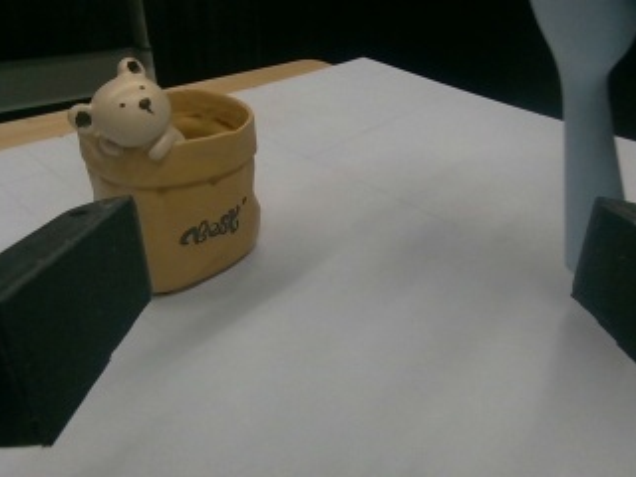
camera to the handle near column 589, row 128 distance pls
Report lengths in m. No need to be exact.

0.16 meters or so.

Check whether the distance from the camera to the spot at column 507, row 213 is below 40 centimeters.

Yes.

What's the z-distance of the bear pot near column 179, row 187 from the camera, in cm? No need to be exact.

About 19 centimeters from the camera.

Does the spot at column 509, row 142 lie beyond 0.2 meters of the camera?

Yes.

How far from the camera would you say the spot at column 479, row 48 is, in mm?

About 1088 millimeters from the camera.

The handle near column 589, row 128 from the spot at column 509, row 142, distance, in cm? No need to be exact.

26 centimeters

